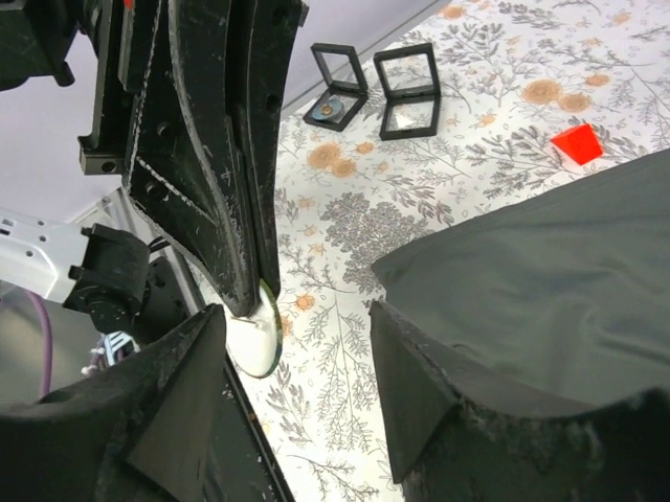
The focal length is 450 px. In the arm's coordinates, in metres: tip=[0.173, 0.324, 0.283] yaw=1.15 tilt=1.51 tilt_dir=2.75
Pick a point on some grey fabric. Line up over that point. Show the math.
Grey fabric: pixel (577, 288)
Where the gripper would land: (434, 468)
Offset right in the image: about 0.141 m
Offset up in the image: about 0.126 m
Image right, in the arm's axes = (cos(yaw), sin(yaw)) = (cos(1.15), sin(1.15)) = (0.408, 0.913)
Image up, in the arm's axes = (-sin(yaw), cos(yaw)) = (-0.913, 0.408)
Move = offset right * image right + offset up * image up = 0.141 * (0.408, 0.913) + 0.126 * (-0.913, 0.408) = (-0.058, 0.180) m
Goal = tip + move = (0.173, 0.324) + (-0.058, 0.180) = (0.115, 0.504) m
Distance to move = sqrt((-0.058)^2 + 0.180^2) = 0.189 m
Lined up already (within 0.02 m)? 0.189 >= 0.02, so no
